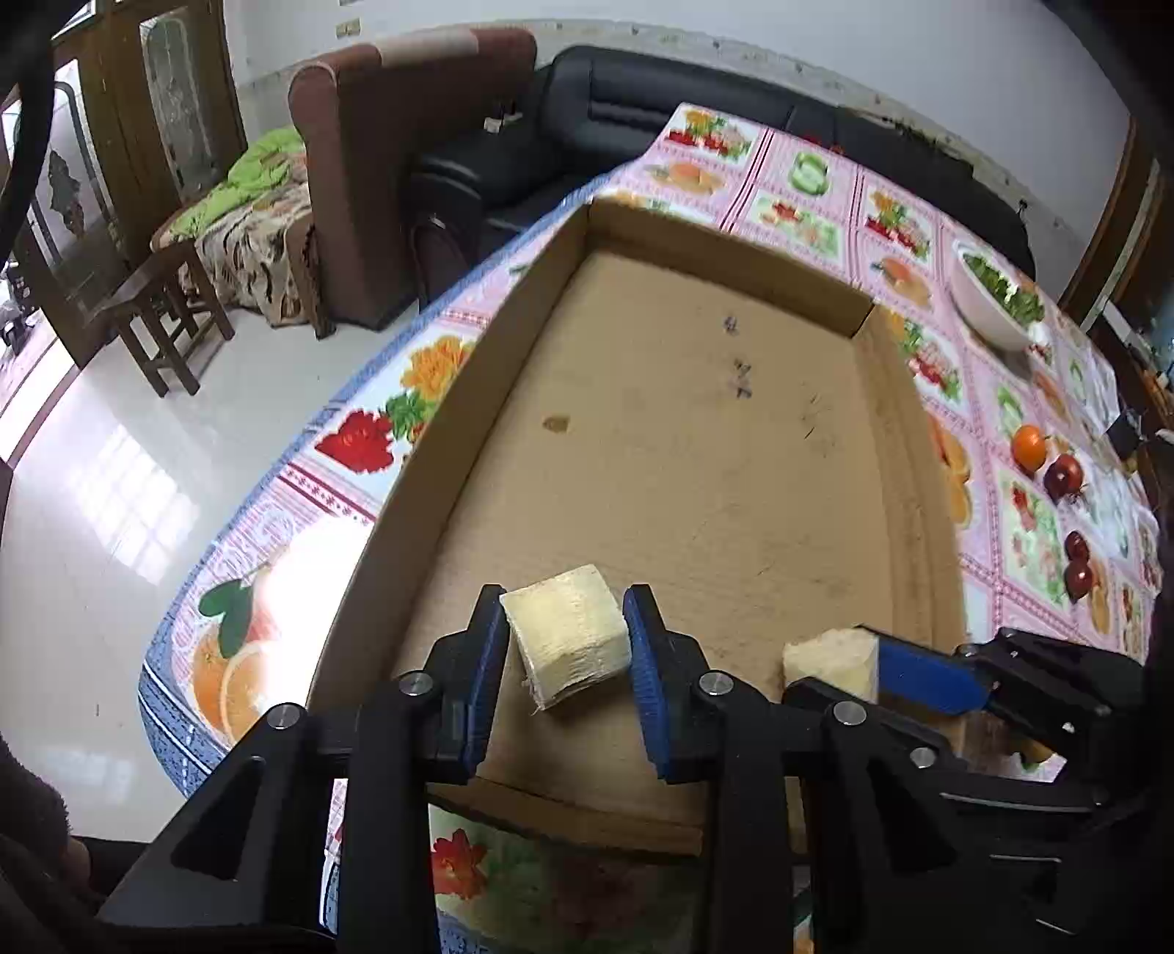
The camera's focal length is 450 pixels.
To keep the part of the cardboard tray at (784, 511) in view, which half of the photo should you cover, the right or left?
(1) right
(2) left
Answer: (2) left
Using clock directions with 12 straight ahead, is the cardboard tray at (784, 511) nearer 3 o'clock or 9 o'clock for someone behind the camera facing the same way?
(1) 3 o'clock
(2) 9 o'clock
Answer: (1) 3 o'clock
